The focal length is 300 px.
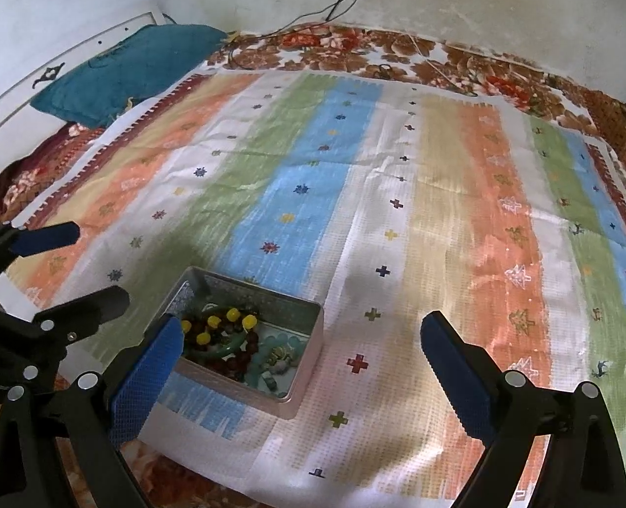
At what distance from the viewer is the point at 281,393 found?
259 millimetres

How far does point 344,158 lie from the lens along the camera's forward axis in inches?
18.87

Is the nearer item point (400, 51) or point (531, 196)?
point (531, 196)

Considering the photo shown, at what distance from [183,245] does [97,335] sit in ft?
0.545

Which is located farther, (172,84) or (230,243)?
(172,84)

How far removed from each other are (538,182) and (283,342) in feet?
1.723

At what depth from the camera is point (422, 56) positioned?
0.734 meters

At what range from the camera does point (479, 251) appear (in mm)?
357

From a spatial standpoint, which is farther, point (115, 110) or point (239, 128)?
point (115, 110)

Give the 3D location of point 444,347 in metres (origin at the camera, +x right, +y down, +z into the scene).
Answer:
(0.045, 0.033, 0.094)

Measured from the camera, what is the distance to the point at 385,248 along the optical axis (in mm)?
362

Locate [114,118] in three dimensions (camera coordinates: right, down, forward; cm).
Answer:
(-53.0, -35.4, 62.3)

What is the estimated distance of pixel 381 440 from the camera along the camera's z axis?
222 mm

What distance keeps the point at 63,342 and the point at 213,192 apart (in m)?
0.377

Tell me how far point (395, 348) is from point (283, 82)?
0.693 meters

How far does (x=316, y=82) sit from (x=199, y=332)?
658 mm

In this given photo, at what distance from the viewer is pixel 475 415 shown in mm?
69

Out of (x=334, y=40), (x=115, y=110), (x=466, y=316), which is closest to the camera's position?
(x=466, y=316)

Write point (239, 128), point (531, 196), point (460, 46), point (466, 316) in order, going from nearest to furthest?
point (466, 316), point (531, 196), point (239, 128), point (460, 46)

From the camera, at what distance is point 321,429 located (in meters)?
0.231

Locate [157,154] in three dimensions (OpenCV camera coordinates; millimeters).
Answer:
(-309, -195, 524)

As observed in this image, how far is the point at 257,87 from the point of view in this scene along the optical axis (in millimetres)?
679

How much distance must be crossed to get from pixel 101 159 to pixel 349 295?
0.615 meters
